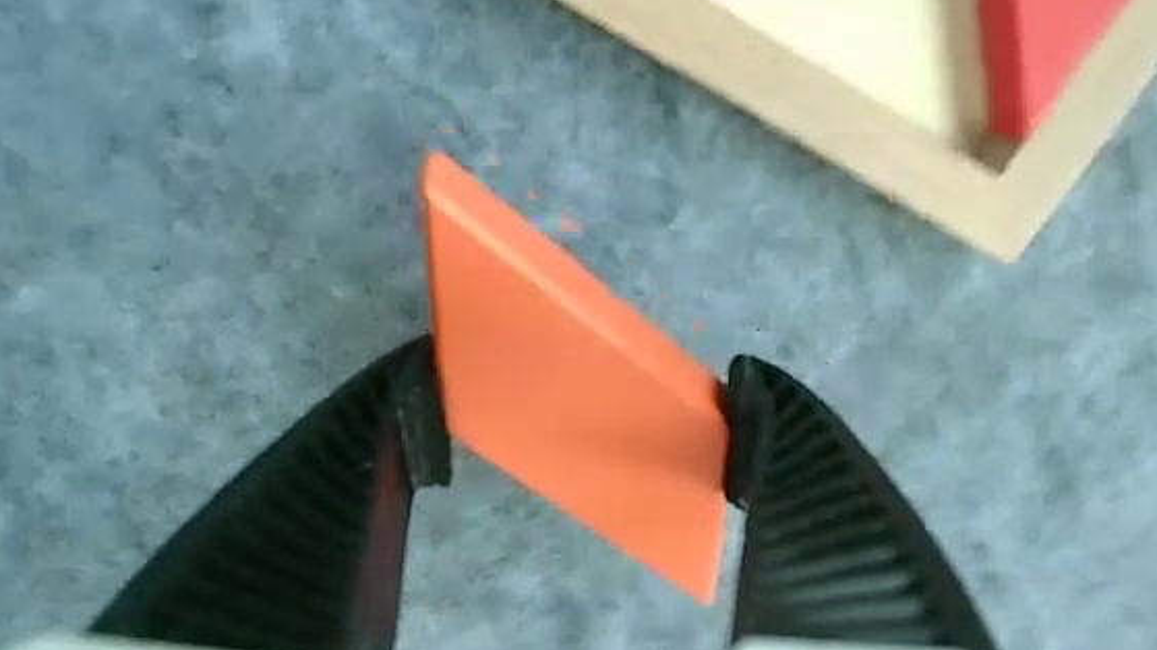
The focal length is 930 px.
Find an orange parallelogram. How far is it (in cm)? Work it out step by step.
Location: (572, 394)
Edge pixels: (498, 467), (627, 307)
Span in the image = √((627 - 498)² + (467 - 307)²) = 206 px
Real span ≈ 2.8 cm
Distance from the camera = focal length × real span / span in the image = 930 × 2.8 / 206 = 12.6 cm
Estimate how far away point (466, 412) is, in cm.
11.9
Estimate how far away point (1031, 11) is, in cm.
11.9
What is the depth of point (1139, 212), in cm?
13.9
